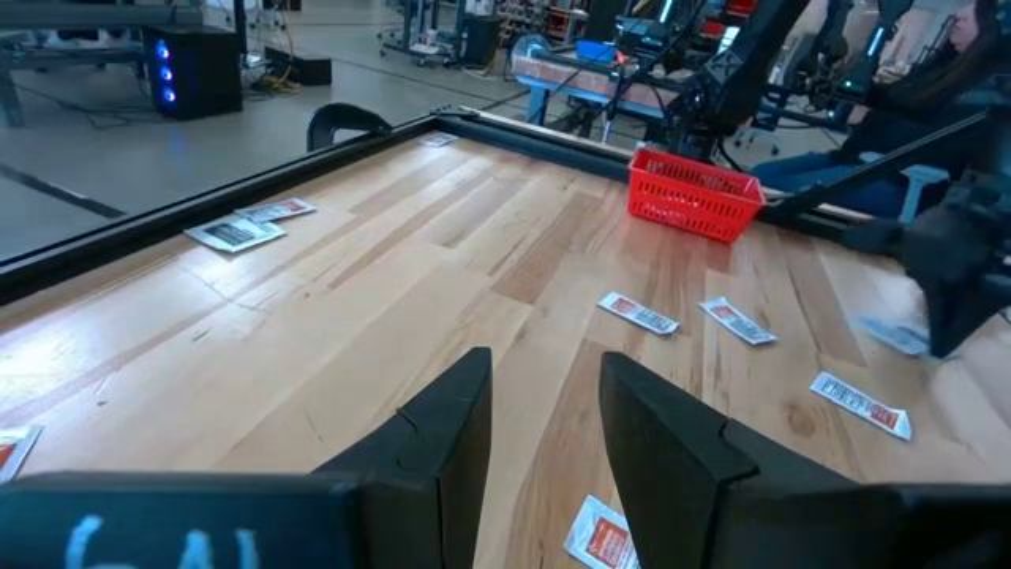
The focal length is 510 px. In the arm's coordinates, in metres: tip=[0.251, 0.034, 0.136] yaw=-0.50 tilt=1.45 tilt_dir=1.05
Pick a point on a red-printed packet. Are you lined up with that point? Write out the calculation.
Red-printed packet: at (601, 536)
Where the gripper would land if it went straight down: below the image
Error right in the image: about 0.060 m
Error up in the image: about 0.073 m
Image right, in the arm's axes = (cos(yaw), sin(yaw)) = (cos(-0.50), sin(-0.50)) = (0.878, -0.479)
Image up, in the arm's axes = (-sin(yaw), cos(yaw)) = (0.479, 0.878)
Move = error right * image right + error up * image up = 0.060 * (0.878, -0.479) + 0.073 * (0.479, 0.878) = (0.088, 0.035) m
Goal = tip + move = (0.251, 0.034) + (0.088, 0.035) = (0.339, 0.069) m
Distance to move = sqrt(0.088^2 + 0.035^2) = 0.095 m
Lined up (within 0.02 m)? 0.095 >= 0.02, so no
